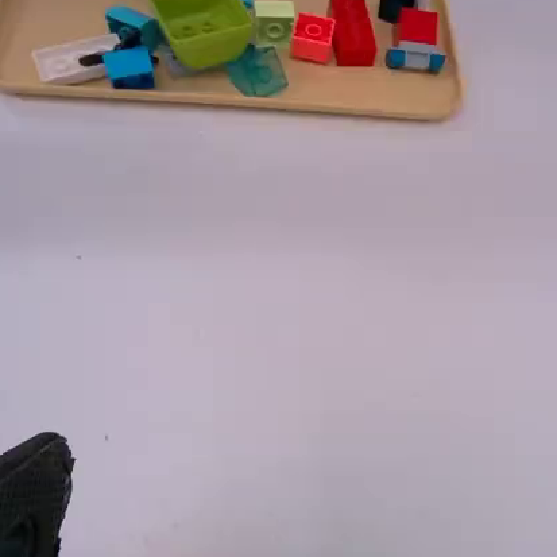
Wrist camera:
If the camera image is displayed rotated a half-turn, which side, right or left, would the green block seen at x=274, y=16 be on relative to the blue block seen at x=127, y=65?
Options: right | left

left

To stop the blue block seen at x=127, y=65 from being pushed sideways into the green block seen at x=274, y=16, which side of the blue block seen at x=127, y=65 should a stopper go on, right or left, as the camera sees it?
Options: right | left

right

